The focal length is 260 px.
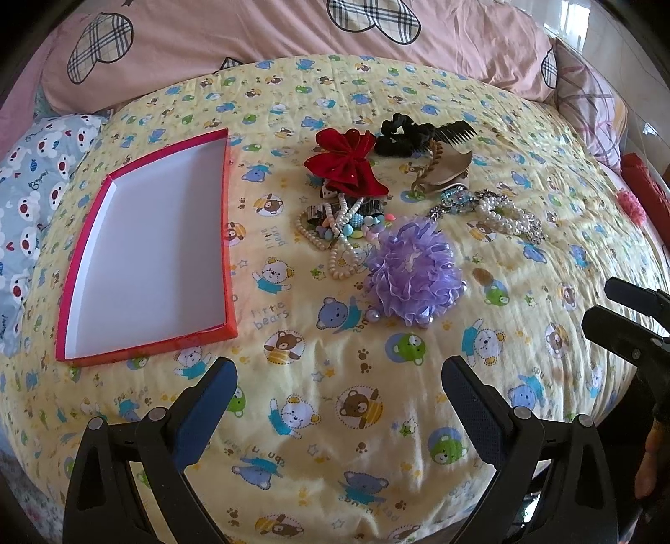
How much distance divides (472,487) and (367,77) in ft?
1.93

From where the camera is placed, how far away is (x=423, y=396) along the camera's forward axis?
0.17 meters

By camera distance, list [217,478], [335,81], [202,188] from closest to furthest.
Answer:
[217,478] → [202,188] → [335,81]

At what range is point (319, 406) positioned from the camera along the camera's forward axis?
0.17 m

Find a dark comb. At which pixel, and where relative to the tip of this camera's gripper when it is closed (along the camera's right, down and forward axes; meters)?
(454, 132), offset (0.162, -0.246, 0.161)

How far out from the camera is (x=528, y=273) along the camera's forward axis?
20.8 centimetres

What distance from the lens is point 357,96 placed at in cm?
34.9

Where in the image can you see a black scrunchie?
[402, 134]

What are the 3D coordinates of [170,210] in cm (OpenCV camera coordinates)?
(-19.5, -8.5, 24.6)

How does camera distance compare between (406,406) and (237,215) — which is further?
(237,215)

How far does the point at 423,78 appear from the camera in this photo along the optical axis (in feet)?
1.24

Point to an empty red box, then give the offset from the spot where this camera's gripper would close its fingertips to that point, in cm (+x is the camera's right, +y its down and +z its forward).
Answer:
(147,255), offset (-20.2, -6.5, 8.8)

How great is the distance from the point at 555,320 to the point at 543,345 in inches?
1.43

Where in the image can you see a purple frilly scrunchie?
(413, 272)

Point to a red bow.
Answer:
[346,161]

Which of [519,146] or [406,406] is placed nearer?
[406,406]

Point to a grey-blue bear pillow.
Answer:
(29,180)

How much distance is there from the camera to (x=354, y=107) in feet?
1.11

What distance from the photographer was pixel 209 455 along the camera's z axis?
0.452 ft

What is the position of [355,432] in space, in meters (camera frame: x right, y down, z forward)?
(0.012, 0.102, 0.158)

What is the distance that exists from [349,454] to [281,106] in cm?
45.4

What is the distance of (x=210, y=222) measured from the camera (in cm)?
23.7

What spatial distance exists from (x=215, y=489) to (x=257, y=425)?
6.4 cm
